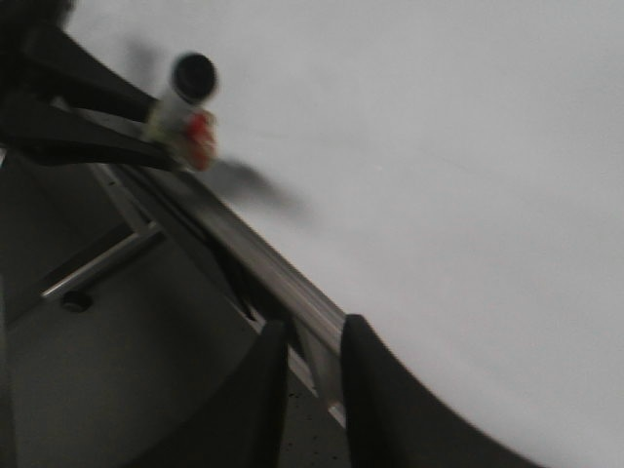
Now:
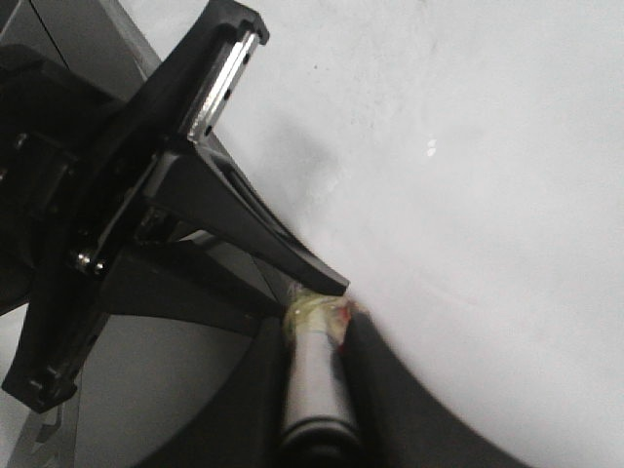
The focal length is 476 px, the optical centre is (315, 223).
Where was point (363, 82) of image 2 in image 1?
out of view
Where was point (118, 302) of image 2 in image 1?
moved
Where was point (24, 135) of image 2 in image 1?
moved
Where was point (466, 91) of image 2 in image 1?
out of view
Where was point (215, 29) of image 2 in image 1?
moved
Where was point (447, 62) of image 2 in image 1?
out of view
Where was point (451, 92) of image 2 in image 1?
out of view
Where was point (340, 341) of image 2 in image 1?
on the gripper
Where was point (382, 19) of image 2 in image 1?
out of view
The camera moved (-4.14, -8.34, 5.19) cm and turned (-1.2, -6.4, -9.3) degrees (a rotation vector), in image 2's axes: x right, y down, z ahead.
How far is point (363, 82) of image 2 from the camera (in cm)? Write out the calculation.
Same point in image 1: out of view, so can't triangulate
Estimated depth ~ 25.2 cm
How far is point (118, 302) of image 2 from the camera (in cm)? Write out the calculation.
Same point in image 1: it moved, so can't triangulate
Estimated depth ~ 16.0 cm
